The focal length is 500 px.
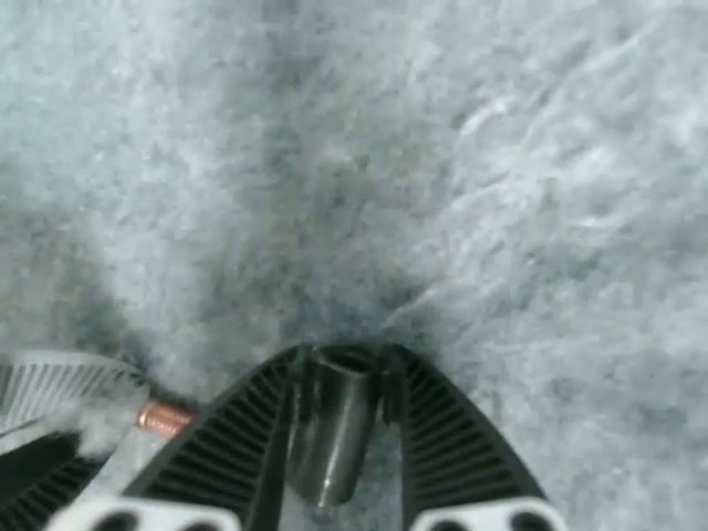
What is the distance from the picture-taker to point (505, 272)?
0.111 meters

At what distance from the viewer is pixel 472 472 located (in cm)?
8.7

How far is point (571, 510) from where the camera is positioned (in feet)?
0.343

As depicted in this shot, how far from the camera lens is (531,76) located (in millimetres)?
108

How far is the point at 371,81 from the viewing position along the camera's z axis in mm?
126

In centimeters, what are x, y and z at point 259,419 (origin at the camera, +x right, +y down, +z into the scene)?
(-2.1, 3.0, 9.7)

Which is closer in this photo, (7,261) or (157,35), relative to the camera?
(157,35)

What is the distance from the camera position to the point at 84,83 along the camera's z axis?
0.589 ft

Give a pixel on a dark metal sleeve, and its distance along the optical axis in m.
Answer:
(331, 425), 0.114 m

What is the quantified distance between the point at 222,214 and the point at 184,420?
6.3 cm

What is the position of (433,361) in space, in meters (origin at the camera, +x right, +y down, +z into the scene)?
(0.016, 0.023, 0.119)

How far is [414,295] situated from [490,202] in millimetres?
28

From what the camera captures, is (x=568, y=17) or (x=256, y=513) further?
(x=568, y=17)

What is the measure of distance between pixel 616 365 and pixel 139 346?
14.1 centimetres

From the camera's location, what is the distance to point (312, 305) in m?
0.134

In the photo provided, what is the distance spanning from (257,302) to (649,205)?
0.100 meters

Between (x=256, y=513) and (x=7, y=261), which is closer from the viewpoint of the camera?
(x=256, y=513)

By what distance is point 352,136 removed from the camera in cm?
12.9
